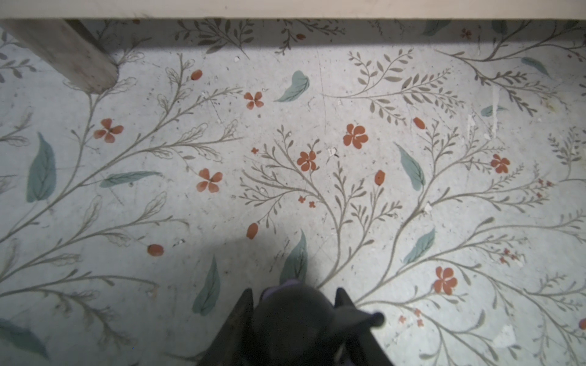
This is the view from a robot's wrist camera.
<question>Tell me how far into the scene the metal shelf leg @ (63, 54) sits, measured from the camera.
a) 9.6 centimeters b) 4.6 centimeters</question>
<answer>a</answer>
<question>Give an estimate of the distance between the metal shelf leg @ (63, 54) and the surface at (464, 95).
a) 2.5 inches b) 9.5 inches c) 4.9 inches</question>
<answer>b</answer>
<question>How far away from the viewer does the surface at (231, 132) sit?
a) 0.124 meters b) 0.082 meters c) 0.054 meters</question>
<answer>a</answer>
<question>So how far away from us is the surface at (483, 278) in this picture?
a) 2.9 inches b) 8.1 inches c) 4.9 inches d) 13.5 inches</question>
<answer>c</answer>
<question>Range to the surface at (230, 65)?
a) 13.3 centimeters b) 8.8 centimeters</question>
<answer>a</answer>
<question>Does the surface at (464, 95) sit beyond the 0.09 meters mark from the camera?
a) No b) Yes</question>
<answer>b</answer>
